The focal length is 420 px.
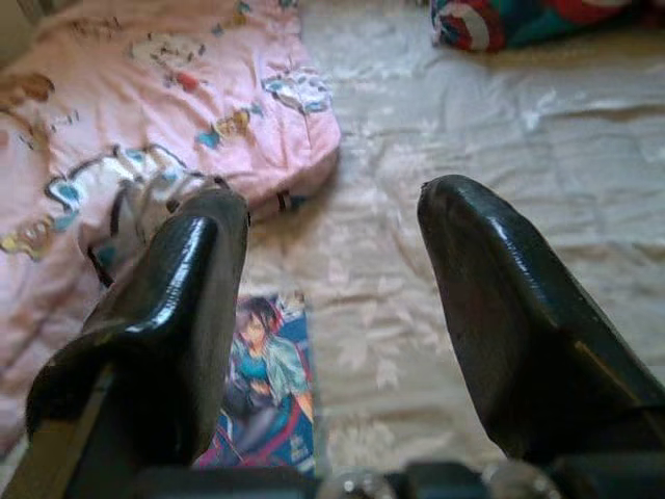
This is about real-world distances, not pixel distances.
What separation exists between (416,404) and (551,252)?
34.8 cm

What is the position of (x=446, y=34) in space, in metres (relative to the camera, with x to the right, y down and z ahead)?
(0.256, -0.456, 0.897)

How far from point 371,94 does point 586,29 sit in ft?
1.809

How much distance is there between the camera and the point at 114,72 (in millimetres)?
866

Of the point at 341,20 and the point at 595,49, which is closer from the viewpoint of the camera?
the point at 595,49

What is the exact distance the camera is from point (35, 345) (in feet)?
1.296

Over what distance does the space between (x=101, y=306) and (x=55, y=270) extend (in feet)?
1.434

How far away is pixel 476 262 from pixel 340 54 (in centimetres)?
95.6

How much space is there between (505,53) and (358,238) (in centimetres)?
62.8

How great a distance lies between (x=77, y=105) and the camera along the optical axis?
0.764 metres

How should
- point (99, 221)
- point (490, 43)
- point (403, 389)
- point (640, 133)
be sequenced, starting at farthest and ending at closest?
point (490, 43) → point (640, 133) → point (99, 221) → point (403, 389)

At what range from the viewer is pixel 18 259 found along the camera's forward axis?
0.459 meters

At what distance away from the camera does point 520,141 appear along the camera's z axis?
0.669m

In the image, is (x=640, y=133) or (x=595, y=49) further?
(x=595, y=49)

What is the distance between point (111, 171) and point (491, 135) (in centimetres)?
60.2

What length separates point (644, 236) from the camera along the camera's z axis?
509 millimetres

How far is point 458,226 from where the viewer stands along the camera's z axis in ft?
0.255

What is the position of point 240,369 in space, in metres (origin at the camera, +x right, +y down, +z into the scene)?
(-0.084, 0.119, 0.397)

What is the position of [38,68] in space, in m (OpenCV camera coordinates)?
(-0.620, -0.379, 0.891)

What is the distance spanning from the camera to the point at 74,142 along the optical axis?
657mm

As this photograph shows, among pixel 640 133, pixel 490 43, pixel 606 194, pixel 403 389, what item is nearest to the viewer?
pixel 403 389

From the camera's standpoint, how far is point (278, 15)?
1.045m

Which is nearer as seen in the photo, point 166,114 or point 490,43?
point 166,114
